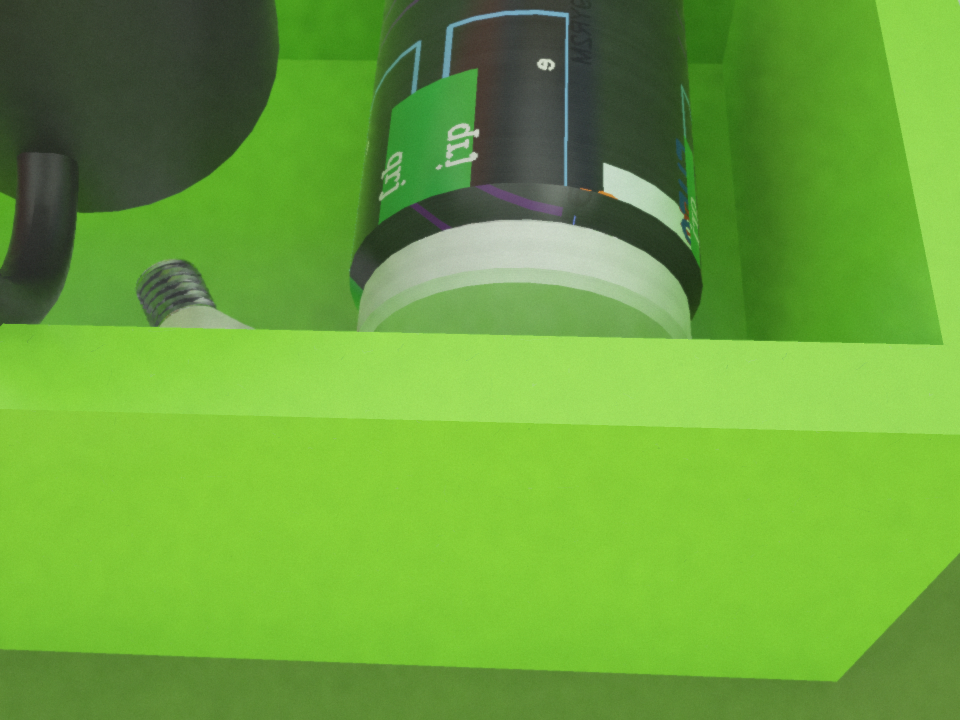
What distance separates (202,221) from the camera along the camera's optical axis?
12.25 inches

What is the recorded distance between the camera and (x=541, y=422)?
0.470 feet

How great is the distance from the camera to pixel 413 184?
223mm

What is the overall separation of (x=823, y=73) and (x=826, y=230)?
0.032 meters

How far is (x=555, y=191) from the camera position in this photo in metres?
0.213

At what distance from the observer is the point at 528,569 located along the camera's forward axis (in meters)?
0.191

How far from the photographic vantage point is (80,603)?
0.721 feet

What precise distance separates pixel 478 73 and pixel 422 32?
25mm

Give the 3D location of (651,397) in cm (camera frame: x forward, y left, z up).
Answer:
(14.5, -2.3, -0.5)

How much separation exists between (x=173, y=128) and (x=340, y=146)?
5.35 inches

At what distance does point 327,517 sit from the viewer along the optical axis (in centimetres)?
17.5

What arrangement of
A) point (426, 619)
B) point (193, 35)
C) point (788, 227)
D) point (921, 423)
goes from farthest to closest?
point (788, 227)
point (426, 619)
point (193, 35)
point (921, 423)

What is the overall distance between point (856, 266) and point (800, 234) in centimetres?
4.2

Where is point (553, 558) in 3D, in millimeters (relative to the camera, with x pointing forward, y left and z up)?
(186, -12, -34)

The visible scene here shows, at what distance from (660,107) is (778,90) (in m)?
0.035

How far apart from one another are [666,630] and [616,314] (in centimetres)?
6.3

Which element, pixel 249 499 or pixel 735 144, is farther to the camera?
pixel 735 144

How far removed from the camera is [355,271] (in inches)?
9.44

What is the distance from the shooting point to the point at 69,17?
14.6 centimetres

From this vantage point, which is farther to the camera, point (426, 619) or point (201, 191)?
point (201, 191)

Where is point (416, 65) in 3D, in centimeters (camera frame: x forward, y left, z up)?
(24.3, 1.4, 6.5)

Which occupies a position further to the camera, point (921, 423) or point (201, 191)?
point (201, 191)

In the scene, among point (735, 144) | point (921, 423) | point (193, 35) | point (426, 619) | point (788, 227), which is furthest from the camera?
point (735, 144)
